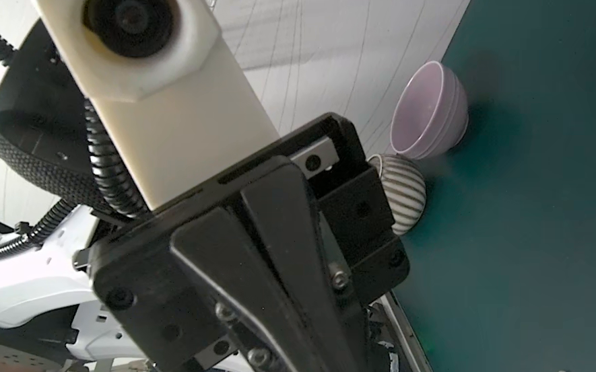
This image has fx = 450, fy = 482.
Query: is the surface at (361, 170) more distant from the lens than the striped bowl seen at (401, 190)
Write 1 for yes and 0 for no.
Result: 0
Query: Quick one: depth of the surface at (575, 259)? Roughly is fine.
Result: 0.33m.
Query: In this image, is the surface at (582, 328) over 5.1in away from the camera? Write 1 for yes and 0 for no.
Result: 1
